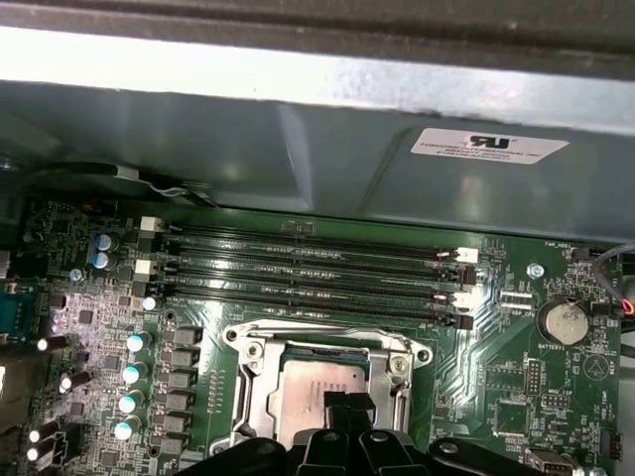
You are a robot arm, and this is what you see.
Question: Range to the coin battery at (565, 319)?
Answer: approx. 0.185 meters

Question: distance camera the cpu cover at (255, 381)
Answer: approx. 0.186 meters

Question: How far from the camera would you say point (155, 236) is?
Answer: approx. 0.185 meters

Question: Find the distance between point (391, 392) and the camera.
Answer: approx. 0.186 meters

